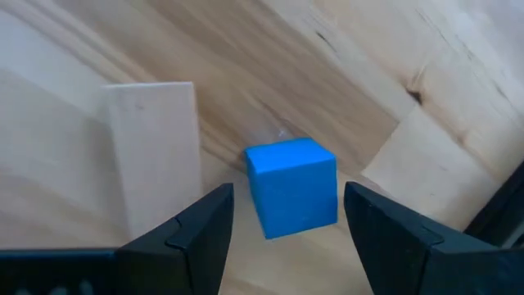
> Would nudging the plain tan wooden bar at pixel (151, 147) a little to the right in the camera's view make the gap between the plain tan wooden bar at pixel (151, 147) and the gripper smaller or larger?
Smaller
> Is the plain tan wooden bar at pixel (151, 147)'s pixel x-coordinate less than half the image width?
Yes
